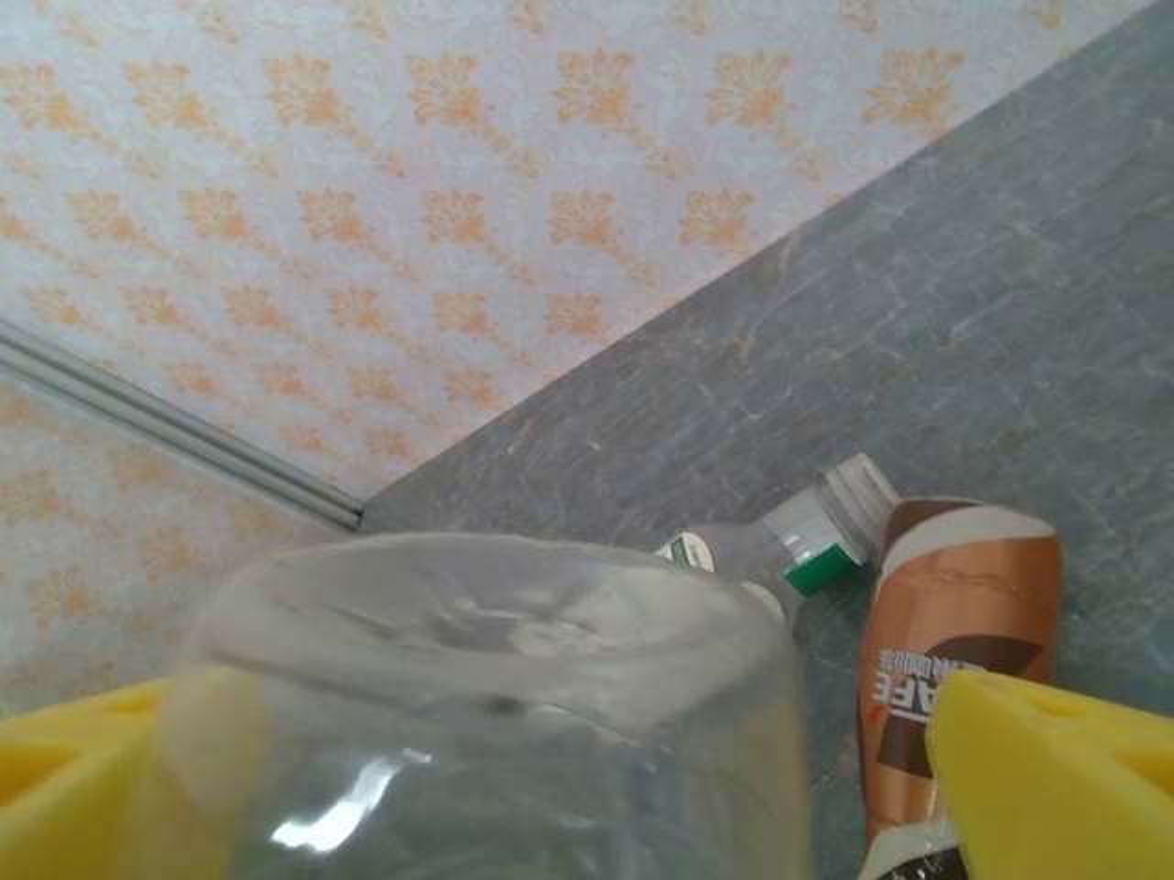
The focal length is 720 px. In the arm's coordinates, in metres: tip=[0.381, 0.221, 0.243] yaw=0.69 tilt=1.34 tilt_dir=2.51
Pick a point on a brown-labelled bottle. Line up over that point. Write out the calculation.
Brown-labelled bottle: at (958, 633)
Going straight down, the gripper lands: below the picture
Offset right in the picture ≈ -0.001 m
Offset up in the picture ≈ 0.074 m
Picture right, in the arm's axes = (cos(yaw), sin(yaw)) = (cos(0.69), sin(0.69)) = (0.771, 0.637)
Picture up, in the arm's axes = (-sin(yaw), cos(yaw)) = (-0.637, 0.771)
Move = offset right × picture right + offset up × picture up = -0.001 × (0.771, 0.637) + 0.074 × (-0.637, 0.771) = (-0.048, 0.056) m
Target = tip + move = (0.381, 0.221) + (-0.048, 0.056) = (0.333, 0.277) m
Length of the move = √((-0.048)² + 0.056²) = 0.074 m
Lined up to begin with (within 0.02 m)? 0.074 ≥ 0.02, so no
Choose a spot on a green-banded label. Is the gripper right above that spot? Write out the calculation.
Green-banded label: at (793, 547)
Going straight down, the gripper lands: below the picture
Offset right in the picture ≈ -0.056 m
Offset up in the picture ≈ 0.141 m
Picture right, in the arm's axes = (cos(yaw), sin(yaw)) = (cos(0.69), sin(0.69)) = (0.771, 0.637)
Picture up, in the arm's axes = (-sin(yaw), cos(yaw)) = (-0.637, 0.771)
Move = offset right × picture right + offset up × picture up = -0.056 × (0.771, 0.637) + 0.141 × (-0.637, 0.771) = (-0.133, 0.073) m
Target = tip + move = (0.381, 0.221) + (-0.133, 0.073) = (0.248, 0.294) m
Length of the move = √((-0.133)² + 0.073²) = 0.152 m
Lined up (within 0.02 m)? 0.152 ≥ 0.02, so no
